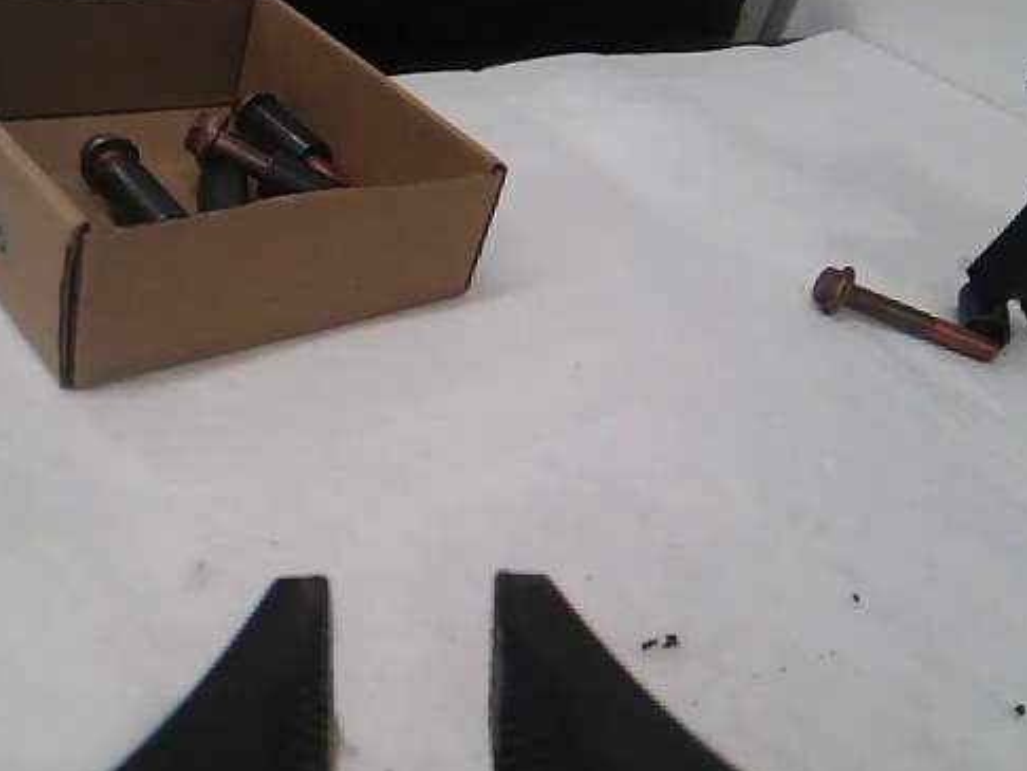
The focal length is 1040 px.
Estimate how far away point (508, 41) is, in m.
0.625
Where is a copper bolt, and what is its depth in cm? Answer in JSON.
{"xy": [835, 290], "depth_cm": 40.9}
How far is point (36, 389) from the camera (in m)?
0.277
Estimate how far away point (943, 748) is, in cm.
25.1
